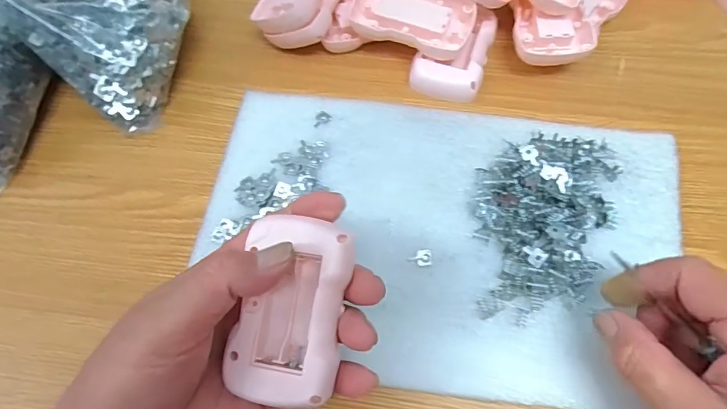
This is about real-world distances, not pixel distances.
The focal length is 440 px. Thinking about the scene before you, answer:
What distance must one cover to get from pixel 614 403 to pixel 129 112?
0.355m

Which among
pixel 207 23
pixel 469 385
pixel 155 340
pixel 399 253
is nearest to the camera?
pixel 155 340

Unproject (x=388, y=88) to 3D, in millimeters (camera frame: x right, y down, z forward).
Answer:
(19, -88, 329)

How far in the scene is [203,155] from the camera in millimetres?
313

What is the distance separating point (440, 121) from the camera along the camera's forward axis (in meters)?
0.314

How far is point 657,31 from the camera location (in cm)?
35.7

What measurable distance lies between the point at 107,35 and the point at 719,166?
0.424 meters

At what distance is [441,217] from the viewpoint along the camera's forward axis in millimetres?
283

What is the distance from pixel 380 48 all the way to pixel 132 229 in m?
0.226

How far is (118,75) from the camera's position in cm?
28.7

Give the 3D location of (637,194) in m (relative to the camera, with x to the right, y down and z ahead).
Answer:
(0.181, -0.007, 0.288)

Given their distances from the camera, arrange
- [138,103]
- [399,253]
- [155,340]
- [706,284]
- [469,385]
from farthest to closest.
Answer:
[138,103] > [399,253] > [469,385] > [706,284] > [155,340]

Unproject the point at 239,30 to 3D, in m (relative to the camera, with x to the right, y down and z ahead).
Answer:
(-0.102, -0.144, 0.359)

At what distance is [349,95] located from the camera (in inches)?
12.84

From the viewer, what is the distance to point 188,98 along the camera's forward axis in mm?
332

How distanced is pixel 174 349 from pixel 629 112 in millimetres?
341

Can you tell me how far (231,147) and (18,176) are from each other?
0.507 feet

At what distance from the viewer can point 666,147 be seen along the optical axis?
0.300 m

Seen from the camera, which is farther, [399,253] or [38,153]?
[38,153]

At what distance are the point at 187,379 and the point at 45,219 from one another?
0.616ft

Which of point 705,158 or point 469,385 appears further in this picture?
point 705,158

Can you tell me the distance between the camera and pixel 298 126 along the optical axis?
1.013 ft

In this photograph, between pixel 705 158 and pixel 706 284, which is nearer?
pixel 706 284
